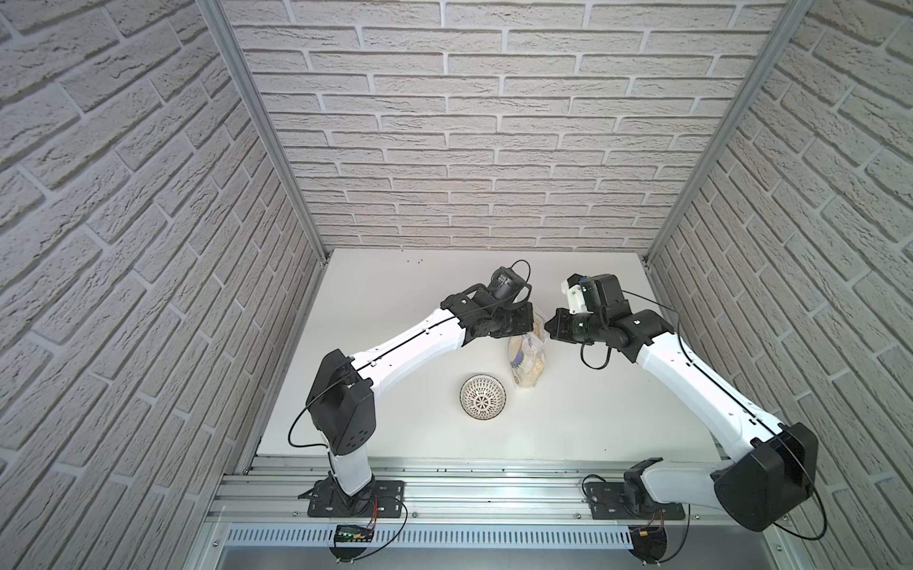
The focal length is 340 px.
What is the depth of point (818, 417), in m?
0.661
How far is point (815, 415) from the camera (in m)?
0.669
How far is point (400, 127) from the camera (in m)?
0.909
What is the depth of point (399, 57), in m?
0.783
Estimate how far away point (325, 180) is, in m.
1.036
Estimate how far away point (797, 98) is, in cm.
71.3
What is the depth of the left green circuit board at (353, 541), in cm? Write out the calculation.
Endpoints: (335, 541), (371, 541)
Physical size ~ 7.2 cm
Size in the image = 371 - 335 = 36 px
Distance from the camera = focal length * physical size / size in the image = 340 * 7.2 / 36 = 68.0 cm
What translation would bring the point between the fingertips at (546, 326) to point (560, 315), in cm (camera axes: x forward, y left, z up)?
-10.6, -0.6, 3.4
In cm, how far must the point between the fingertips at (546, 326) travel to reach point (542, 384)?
19.8
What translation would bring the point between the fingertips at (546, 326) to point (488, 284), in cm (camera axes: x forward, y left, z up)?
-15.9, 14.5, 9.5
